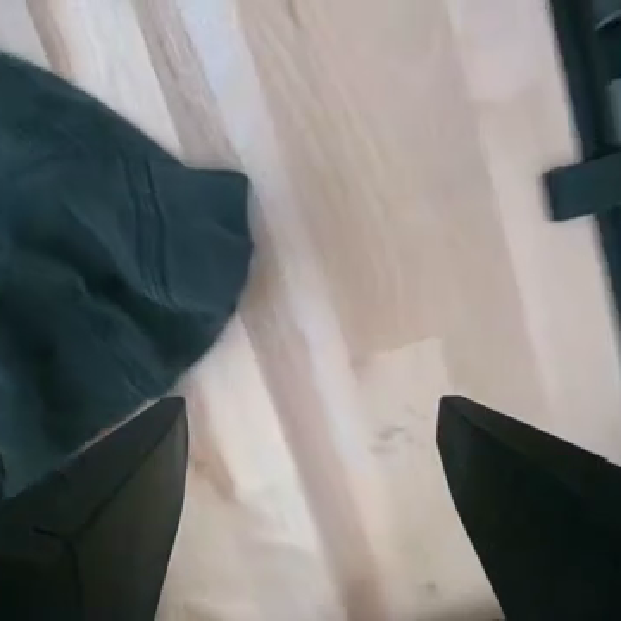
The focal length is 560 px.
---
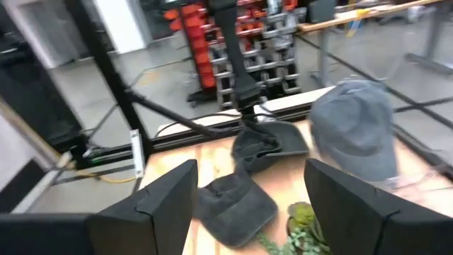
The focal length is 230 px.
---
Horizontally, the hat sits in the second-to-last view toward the left.
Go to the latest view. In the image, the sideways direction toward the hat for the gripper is right.
